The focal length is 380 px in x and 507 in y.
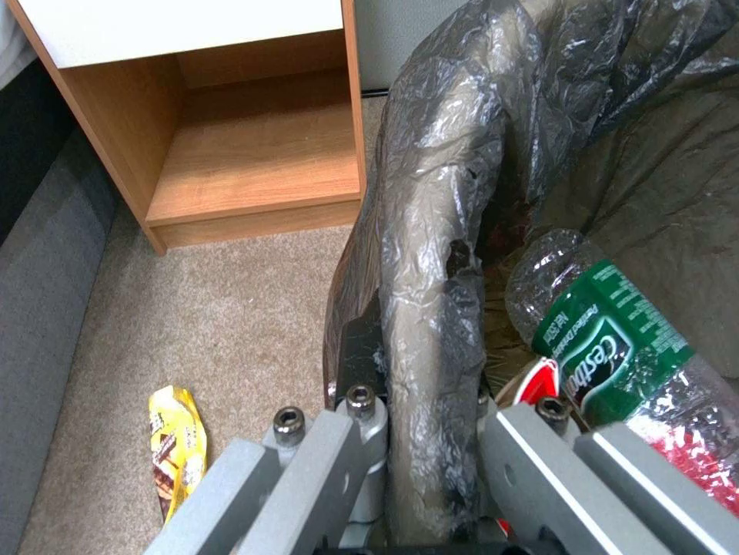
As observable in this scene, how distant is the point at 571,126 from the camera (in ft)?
0.445

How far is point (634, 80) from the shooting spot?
0.145 meters

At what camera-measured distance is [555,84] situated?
0.127 metres

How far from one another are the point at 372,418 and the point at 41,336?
23.62 inches

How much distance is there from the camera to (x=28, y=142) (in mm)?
490

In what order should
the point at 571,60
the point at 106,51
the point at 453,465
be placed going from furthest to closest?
the point at 106,51, the point at 571,60, the point at 453,465

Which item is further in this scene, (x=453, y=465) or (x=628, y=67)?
(x=628, y=67)

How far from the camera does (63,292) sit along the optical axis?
0.544m

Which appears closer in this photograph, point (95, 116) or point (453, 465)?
point (453, 465)

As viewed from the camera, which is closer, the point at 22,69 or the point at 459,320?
the point at 459,320

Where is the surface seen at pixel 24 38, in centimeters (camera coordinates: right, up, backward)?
(-44.2, 23.6, -48.1)

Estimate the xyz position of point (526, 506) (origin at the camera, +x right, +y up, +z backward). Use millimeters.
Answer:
(35, -37, -83)

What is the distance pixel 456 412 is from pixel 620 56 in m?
0.121

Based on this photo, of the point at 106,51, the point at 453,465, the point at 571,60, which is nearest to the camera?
the point at 453,465

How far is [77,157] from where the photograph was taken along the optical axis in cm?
58.5

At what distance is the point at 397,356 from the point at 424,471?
23 mm

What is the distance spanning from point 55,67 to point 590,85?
62.3 centimetres

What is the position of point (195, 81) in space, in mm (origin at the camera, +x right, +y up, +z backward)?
(-376, 330, -818)

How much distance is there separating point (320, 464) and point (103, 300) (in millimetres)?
698

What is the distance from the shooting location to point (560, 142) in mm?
135

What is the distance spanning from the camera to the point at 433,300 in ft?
0.332

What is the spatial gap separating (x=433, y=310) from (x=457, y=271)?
10 mm

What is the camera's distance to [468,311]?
100 mm
